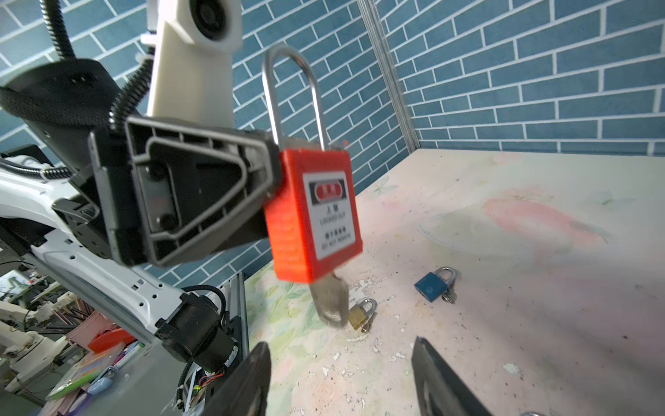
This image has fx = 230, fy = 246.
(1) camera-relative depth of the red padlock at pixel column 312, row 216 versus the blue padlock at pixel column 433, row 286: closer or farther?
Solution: closer
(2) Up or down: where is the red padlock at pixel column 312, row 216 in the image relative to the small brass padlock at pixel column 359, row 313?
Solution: up
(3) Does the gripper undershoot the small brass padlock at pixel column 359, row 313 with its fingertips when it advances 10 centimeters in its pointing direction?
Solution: yes
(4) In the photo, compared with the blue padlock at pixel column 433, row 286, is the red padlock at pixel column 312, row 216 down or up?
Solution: up
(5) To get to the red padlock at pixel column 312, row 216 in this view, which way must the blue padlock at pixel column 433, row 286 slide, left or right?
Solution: left
